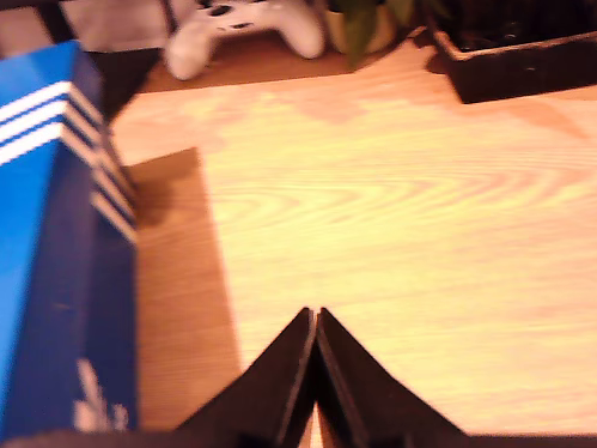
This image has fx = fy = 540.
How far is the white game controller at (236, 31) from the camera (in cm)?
53.6
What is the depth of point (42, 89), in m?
0.291
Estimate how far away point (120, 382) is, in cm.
24.2
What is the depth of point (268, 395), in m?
0.088
